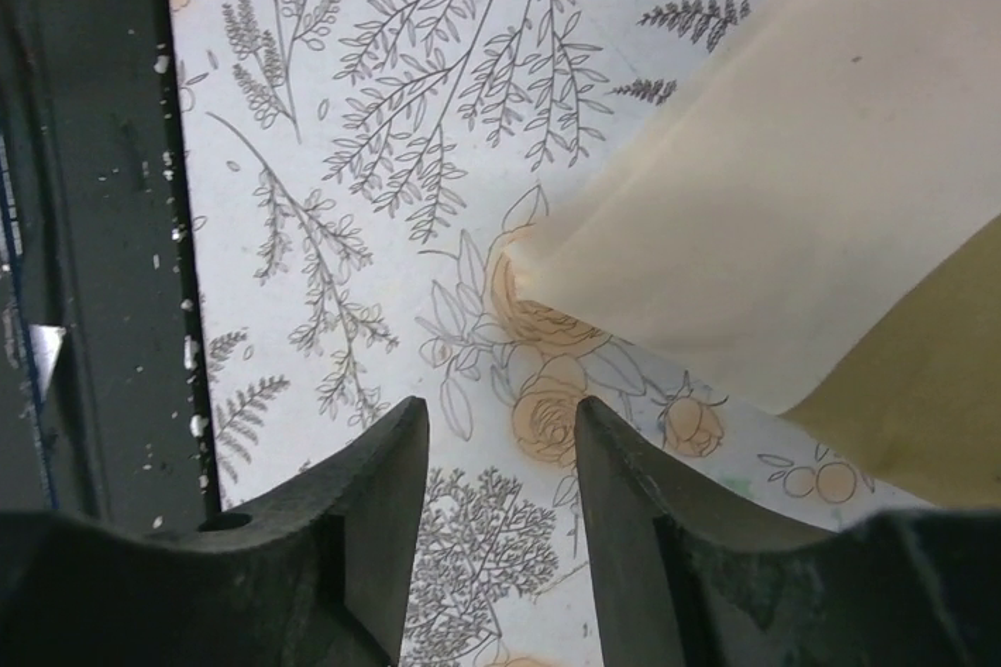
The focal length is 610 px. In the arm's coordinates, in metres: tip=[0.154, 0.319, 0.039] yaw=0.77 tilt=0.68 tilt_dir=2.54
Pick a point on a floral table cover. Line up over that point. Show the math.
Floral table cover: pixel (403, 116)
Spot straight below the gripper: (519, 373)
Error right in the picture ≈ -0.032 m
Error up in the picture ≈ 0.074 m
Picture right, in the arm's axes = (cos(yaw), sin(yaw)) = (cos(0.77), sin(0.77)) = (0.718, 0.696)
Picture up, in the arm's axes = (-sin(yaw), cos(yaw)) = (-0.696, 0.718)
Move = error right × picture right + error up × picture up = -0.032 × (0.718, 0.696) + 0.074 × (-0.696, 0.718) = (-0.074, 0.031) m
Goal = tip + move = (0.154, 0.319) + (-0.074, 0.031) = (0.080, 0.350) m
Distance to move = √((-0.074)² + 0.031²) = 0.080 m
Lined up already (within 0.02 m)? 0.080 ≥ 0.02, so no
